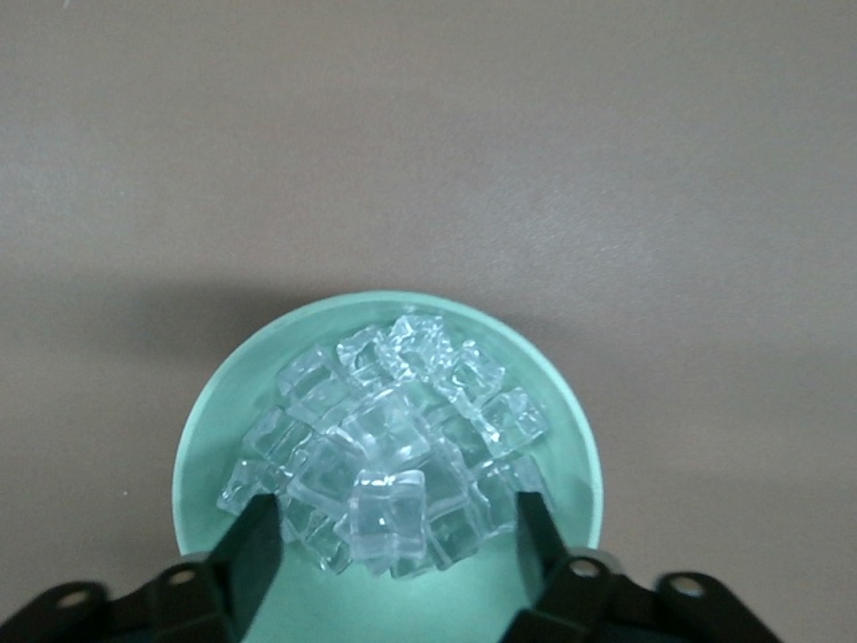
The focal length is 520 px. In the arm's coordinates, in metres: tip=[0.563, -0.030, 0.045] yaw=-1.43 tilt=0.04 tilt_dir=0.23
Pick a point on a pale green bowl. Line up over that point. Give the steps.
Pale green bowl: pixel (563, 402)
Spot straight below the gripper: (400, 489)
Offset right in the picture ≈ 0.051 m
Offset up in the picture ≈ 0.035 m
Picture right, in the arm's axes = (cos(yaw), sin(yaw)) = (cos(-1.43), sin(-1.43)) = (0.140, -0.990)
Picture up, in the arm's axes = (-sin(yaw), cos(yaw)) = (0.990, 0.140)
Move = offset right · picture right + offset up · picture up = 0.051 · (0.140, -0.990) + 0.035 · (0.990, 0.140) = (0.042, -0.046) m
New position = tip + move = (0.563, -0.030) + (0.042, -0.046) = (0.605, -0.076) m
Distance to move = √(0.042² + (-0.046)²) = 0.062 m
Lined up before moving (within 0.02 m)? 0.062 ≥ 0.02, so no
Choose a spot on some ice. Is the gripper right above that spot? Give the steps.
Ice: pixel (402, 417)
Spot straight below the gripper: (400, 489)
Offset right in the picture ≈ 0.001 m
Offset up in the picture ≈ 0.024 m
Picture right, in the arm's axes = (cos(yaw), sin(yaw)) = (cos(-1.43), sin(-1.43)) = (0.140, -0.990)
Picture up, in the arm's axes = (-sin(yaw), cos(yaw)) = (0.990, 0.140)
Move = offset right · picture right + offset up · picture up = 0.001 · (0.140, -0.990) + 0.024 · (0.990, 0.140) = (0.024, 0.002) m
New position = tip + move = (0.563, -0.030) + (0.024, 0.002) = (0.587, -0.028) m
Distance to move = √(0.024² + 0.002²) = 0.024 m
Lined up (within 0.02 m)? 0.024 ≥ 0.02, so no
